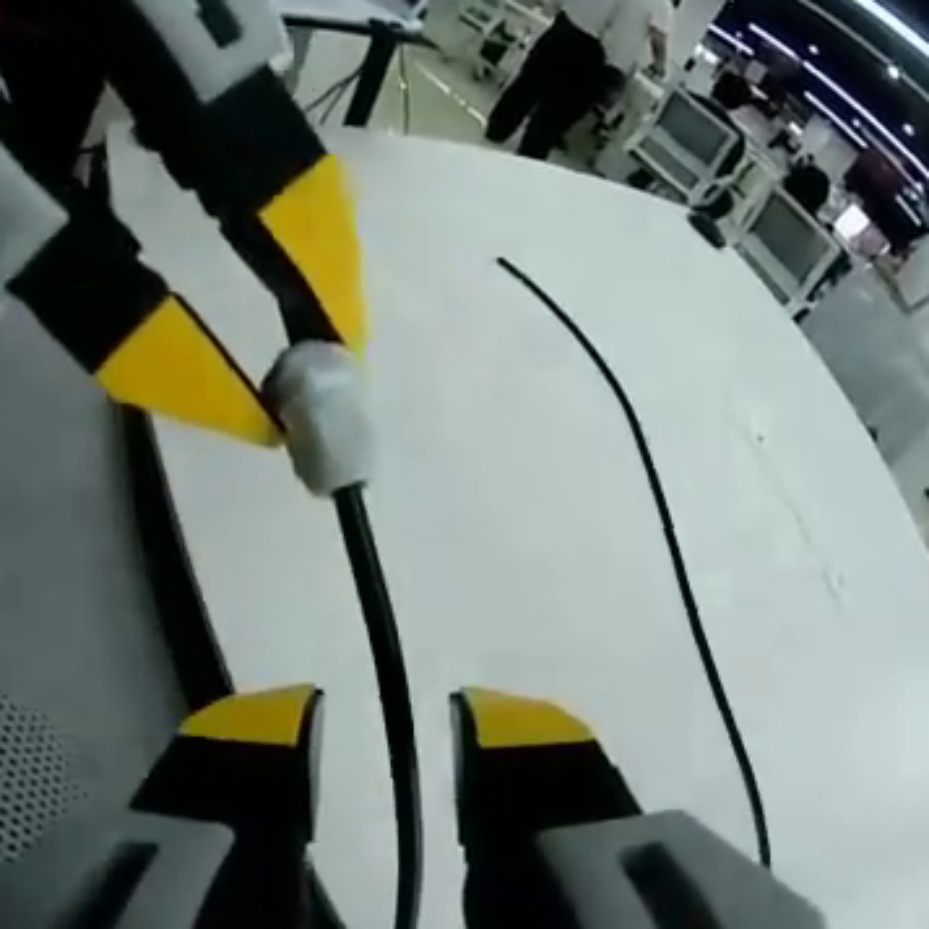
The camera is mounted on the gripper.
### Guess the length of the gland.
Looks like 31 mm.

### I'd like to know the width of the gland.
About 18 mm across.

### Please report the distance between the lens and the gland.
Approximately 105 mm.

